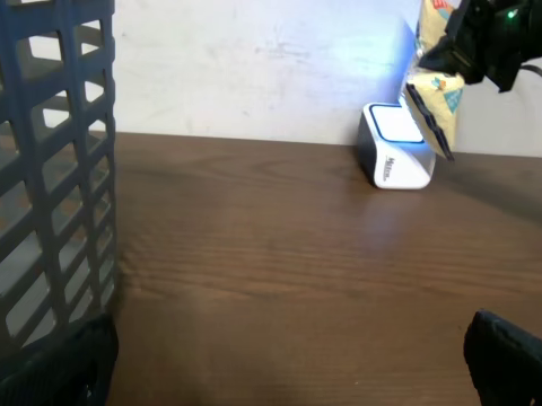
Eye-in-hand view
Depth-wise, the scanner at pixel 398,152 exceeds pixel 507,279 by 9.5 cm.
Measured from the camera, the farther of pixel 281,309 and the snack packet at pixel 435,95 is the snack packet at pixel 435,95.
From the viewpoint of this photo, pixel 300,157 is 55.8 cm away.
